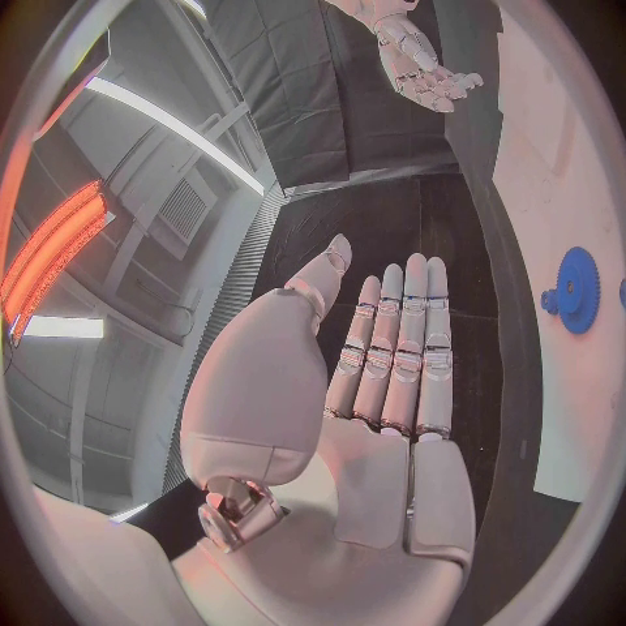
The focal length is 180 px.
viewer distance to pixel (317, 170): 124 centimetres
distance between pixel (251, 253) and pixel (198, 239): 82 centimetres
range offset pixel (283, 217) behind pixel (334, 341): 61 centimetres
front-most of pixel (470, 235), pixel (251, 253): pixel (470, 235)
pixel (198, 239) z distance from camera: 160 centimetres
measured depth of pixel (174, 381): 112 centimetres
